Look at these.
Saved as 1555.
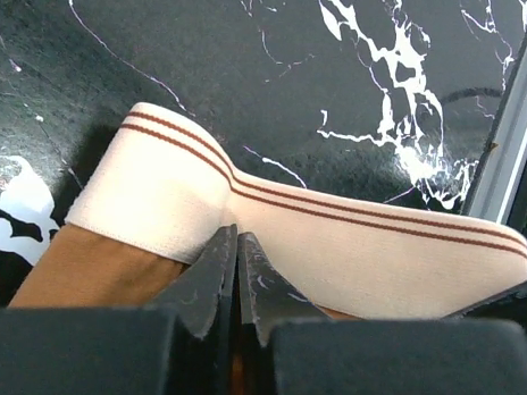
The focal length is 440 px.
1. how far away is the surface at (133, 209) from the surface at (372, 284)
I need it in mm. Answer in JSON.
{"answer_mm": 79}
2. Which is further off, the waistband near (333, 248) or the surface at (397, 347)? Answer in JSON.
{"answer": "waistband near (333, 248)"}
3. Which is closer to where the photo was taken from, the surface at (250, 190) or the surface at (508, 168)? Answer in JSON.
{"answer": "surface at (250, 190)"}
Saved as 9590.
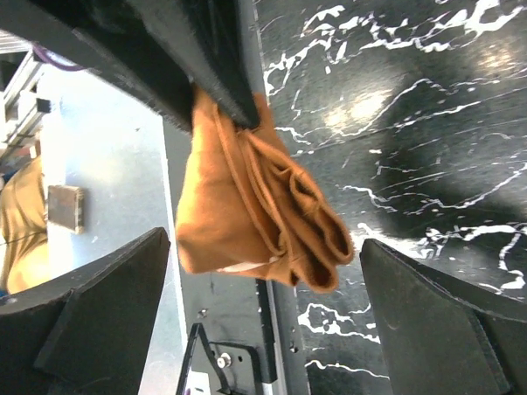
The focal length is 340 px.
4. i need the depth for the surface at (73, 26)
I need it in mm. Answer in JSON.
{"answer_mm": 115}
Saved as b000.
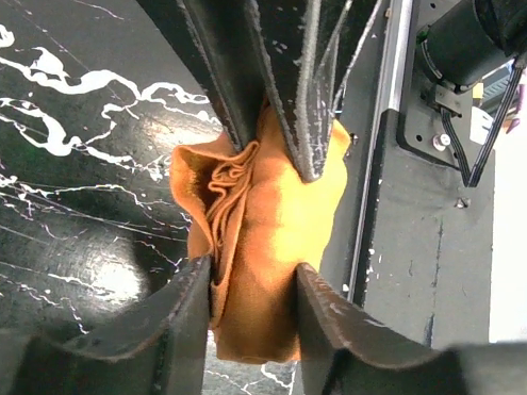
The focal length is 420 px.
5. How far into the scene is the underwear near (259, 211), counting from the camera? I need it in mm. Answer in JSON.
{"answer_mm": 137}
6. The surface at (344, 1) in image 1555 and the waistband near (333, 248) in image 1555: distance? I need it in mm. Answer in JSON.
{"answer_mm": 111}
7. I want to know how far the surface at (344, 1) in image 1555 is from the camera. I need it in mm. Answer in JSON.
{"answer_mm": 191}
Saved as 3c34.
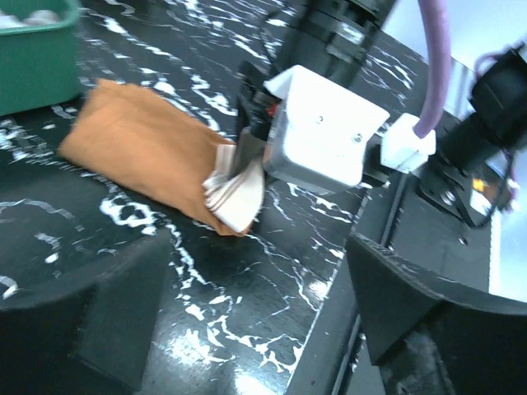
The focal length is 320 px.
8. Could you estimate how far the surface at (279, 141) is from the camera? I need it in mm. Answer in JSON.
{"answer_mm": 141}
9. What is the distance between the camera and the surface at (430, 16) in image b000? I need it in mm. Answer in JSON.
{"answer_mm": 386}
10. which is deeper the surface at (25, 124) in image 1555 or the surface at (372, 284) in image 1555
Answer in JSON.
{"answer": "surface at (372, 284) in image 1555"}
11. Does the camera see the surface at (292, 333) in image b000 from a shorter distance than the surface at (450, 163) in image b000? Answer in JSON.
{"answer": true}
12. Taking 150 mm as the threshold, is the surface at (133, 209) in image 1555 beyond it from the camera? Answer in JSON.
{"answer": false}
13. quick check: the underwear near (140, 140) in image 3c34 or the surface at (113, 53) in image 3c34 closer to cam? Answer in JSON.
{"answer": "underwear near (140, 140) in image 3c34"}
